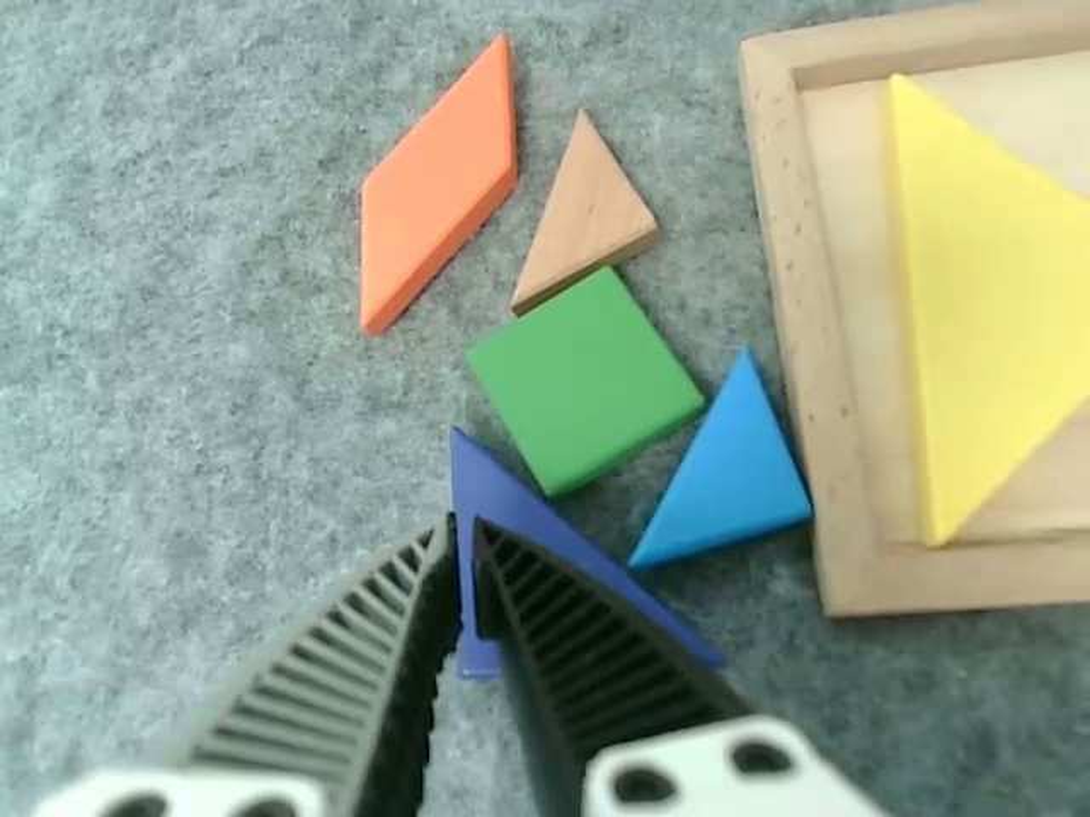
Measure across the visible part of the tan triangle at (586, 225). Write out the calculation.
Physical size ≈ 2.3 cm
Endpoints: (544, 210), (648, 248)
Size in pixels = √((648 − 544)² + (248 − 210)²) = 111 px
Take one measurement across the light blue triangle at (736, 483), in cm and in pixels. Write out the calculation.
Physical size ≈ 2.3 cm
Endpoints: (685, 456), (805, 520)
Size in pixels = √((805 − 685)² + (520 − 456)²) = 136 px
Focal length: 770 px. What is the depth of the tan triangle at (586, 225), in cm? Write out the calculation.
Distance from the camera = focal length × physical size / size in pixels = 770 × 2.3 / 111 = 16.0 cm
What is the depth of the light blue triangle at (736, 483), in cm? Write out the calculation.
Distance from the camera = focal length × physical size / size in pixels = 770 × 2.3 / 136 = 13.0 cm
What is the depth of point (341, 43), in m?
0.19
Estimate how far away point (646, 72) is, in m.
0.17
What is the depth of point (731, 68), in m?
0.17
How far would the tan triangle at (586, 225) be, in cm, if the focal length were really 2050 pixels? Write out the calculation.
Distance from the camera = focal length × physical size / size in pixels = 2050 × 2.3 / 111 = 42.5 cm
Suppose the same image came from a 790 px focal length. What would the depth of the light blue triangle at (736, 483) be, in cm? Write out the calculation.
Distance from the camera = focal length × physical size / size in pixels = 790 × 2.3 / 136 = 13.4 cm
